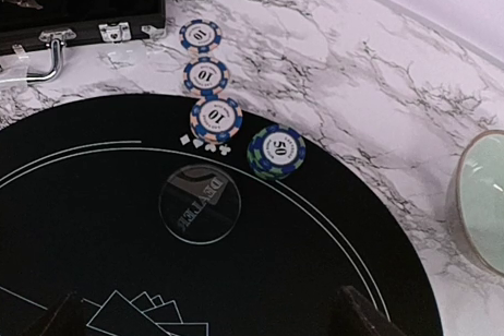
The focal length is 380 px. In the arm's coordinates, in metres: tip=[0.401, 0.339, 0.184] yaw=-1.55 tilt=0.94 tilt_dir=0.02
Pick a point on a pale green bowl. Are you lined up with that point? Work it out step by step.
Pale green bowl: pixel (501, 193)
Where the gripper would land if lowered vertically: (204, 310)
Offset right in the picture ≈ 0.252 m
Offset up in the picture ≈ 0.064 m
Picture right, in the arm's axes = (cos(yaw), sin(yaw)) = (cos(-1.55), sin(-1.55)) = (0.021, -1.000)
Picture up, in the arm's axes = (-sin(yaw), cos(yaw)) = (1.000, 0.021)
Move = offset right * picture right + offset up * picture up = 0.252 * (0.021, -1.000) + 0.064 * (1.000, 0.021) = (0.069, -0.251) m
Goal = tip + move = (0.401, 0.339) + (0.069, -0.251) = (0.470, 0.088) m
Length of the move = sqrt(0.069^2 + (-0.251)^2) = 0.260 m
Lined up (within 0.02 m)? 0.260 >= 0.02, so no
